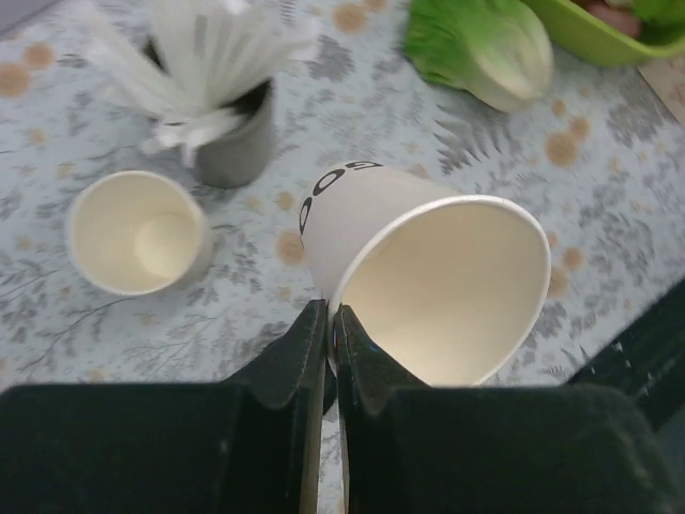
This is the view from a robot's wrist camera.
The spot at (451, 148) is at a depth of 20 in.
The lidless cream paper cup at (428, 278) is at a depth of 8 in.
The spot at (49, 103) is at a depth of 18 in.
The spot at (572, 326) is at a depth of 21 in.
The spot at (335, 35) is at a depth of 20 in.
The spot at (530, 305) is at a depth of 6 in.
